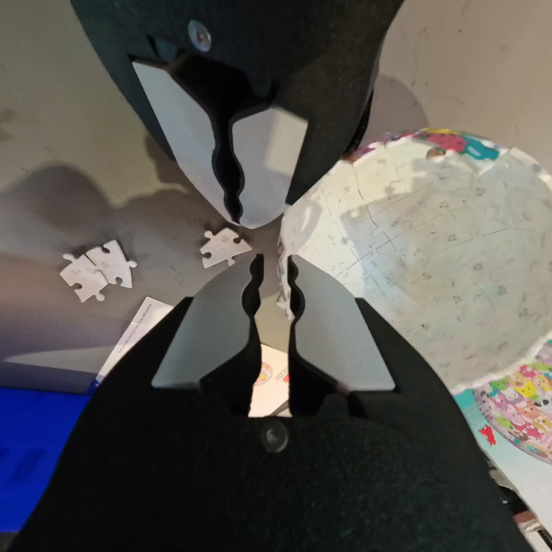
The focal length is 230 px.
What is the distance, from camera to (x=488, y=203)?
124 millimetres

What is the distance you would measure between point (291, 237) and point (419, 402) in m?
0.107

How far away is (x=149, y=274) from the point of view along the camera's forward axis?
0.183m

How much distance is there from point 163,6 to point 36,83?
119mm

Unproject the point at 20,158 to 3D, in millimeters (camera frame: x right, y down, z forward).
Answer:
(-146, -67, 133)

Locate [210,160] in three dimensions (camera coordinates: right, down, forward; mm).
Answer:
(-28, -50, 100)

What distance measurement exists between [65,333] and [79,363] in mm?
39

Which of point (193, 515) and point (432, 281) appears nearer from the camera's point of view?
point (193, 515)

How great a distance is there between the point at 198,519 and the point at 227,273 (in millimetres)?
81

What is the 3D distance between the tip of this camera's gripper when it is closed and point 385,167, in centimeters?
8.6

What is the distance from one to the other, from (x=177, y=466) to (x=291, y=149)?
3.61 inches

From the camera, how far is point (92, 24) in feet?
0.228

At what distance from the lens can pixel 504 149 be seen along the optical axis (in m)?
0.080

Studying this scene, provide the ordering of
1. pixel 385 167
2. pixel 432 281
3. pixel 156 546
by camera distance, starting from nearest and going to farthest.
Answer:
pixel 156 546 → pixel 385 167 → pixel 432 281

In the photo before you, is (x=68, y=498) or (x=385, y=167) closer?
(x=68, y=498)

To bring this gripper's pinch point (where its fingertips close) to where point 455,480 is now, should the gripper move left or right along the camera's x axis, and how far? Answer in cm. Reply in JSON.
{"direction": "right", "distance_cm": 3.6}

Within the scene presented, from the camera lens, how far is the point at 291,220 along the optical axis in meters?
0.139

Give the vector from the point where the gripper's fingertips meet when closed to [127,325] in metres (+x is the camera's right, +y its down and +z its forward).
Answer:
(-0.131, 0.054, 0.062)

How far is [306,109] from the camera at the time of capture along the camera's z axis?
67mm

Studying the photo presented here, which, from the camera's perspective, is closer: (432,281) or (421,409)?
(421,409)

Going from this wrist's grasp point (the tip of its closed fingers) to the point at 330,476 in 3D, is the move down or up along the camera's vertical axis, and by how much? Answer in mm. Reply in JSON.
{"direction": "down", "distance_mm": 48}

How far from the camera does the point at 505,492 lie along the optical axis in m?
1.450

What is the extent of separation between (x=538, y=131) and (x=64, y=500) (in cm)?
30.6

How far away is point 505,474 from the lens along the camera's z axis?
0.221 metres

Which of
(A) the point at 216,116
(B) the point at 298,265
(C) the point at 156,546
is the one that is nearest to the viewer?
(C) the point at 156,546

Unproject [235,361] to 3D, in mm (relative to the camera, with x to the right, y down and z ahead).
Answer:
(-12, 25, 68)

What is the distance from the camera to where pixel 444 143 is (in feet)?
0.270
